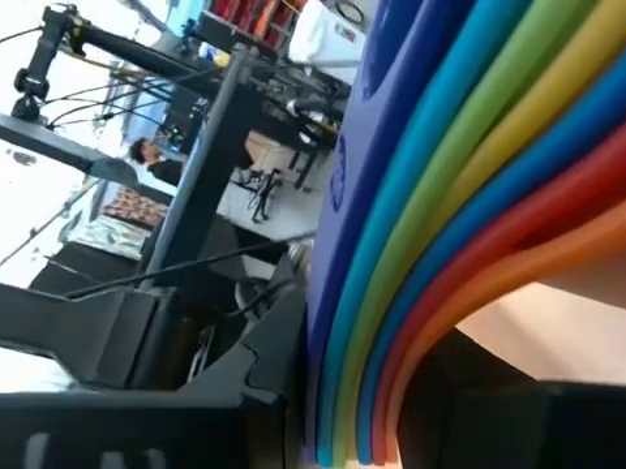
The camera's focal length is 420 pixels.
In this picture, how far from the camera is the point at (128, 69), in mm? Reply in plain English.
The camera is separated from the point at (128, 69) by 1041 mm.

distance the point at (128, 69) and the point at (35, 142)
Measure in mm. Reply in plain English.
The direct distance between the point at (128, 69) and the point at (35, 142) works out to 593 mm.

What's the 3D distance the point at (342, 166) to the point at (372, 284), in mm? Reply in plain English.
The 3D distance between the point at (342, 166) and the point at (372, 284) comes to 20 mm.

